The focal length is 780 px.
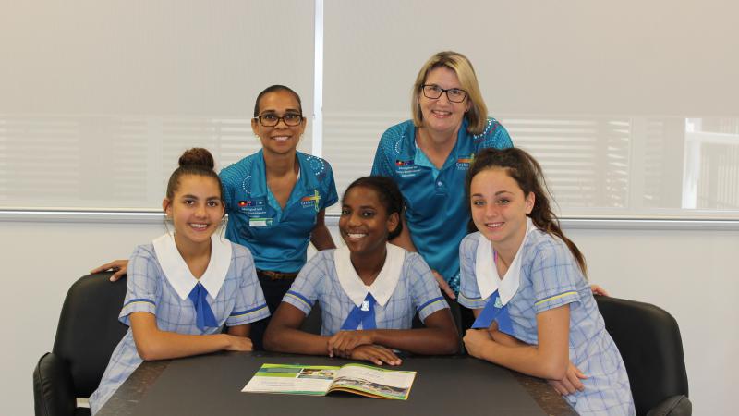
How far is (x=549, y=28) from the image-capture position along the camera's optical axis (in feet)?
11.2

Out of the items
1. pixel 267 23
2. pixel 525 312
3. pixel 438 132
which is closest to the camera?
pixel 525 312

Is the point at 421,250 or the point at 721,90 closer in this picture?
the point at 421,250

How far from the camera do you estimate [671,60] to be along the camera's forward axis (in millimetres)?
3424

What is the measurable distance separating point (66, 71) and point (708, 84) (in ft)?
9.24

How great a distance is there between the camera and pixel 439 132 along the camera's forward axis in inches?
104

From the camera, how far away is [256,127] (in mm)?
2668

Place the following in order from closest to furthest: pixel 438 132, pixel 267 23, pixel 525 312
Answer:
pixel 525 312
pixel 438 132
pixel 267 23

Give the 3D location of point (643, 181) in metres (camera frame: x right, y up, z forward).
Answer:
(1.23, 0.12, 3.50)

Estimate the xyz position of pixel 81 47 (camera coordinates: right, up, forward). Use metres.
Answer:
(-1.25, 0.69, 3.38)

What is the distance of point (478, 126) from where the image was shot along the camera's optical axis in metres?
2.66

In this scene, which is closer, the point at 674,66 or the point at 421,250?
the point at 421,250

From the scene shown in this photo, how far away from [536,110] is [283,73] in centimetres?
112

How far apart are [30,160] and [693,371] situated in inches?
123

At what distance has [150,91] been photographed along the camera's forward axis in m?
3.41

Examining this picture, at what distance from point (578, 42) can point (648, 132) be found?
508mm

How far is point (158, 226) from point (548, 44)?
1898mm

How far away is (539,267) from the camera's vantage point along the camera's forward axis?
201 centimetres

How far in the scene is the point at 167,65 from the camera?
11.1ft

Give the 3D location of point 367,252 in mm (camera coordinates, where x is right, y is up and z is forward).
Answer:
(-7, -138, 2408)

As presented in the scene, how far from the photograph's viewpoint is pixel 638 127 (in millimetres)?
3463

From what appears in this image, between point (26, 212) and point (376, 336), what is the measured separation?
205 centimetres
